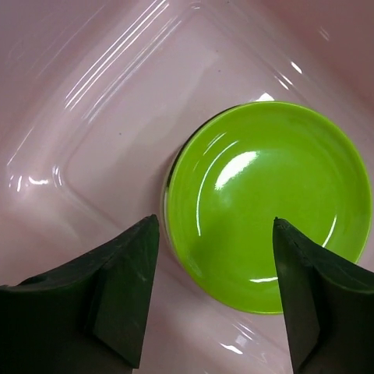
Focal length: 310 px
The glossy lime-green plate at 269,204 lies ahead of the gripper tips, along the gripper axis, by 52 mm.
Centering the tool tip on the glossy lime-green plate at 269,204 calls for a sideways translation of 35 mm to the right.
